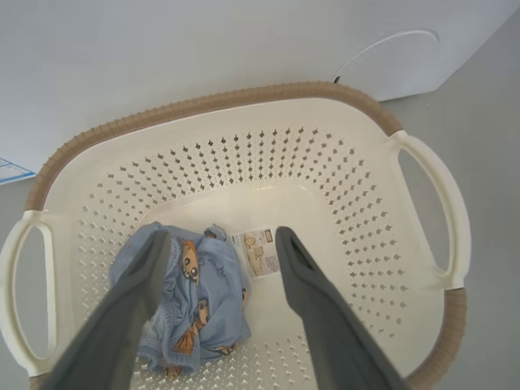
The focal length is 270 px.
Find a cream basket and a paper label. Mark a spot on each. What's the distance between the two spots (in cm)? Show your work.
Cream basket: at (244, 160), depth ≈ 27.6 cm
Paper label: at (254, 242), depth ≈ 30.2 cm
Offset in the image plane ≈ 9.1 cm
Depth offset = 30.2 - 27.6 = 2.6 cm
Distance = √(offset in the image plane² + depth offset²) = √(9.1² + 2.6²) = 9.5 cm
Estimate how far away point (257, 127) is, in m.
0.23
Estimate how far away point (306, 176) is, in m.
0.30
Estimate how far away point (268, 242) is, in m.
0.30
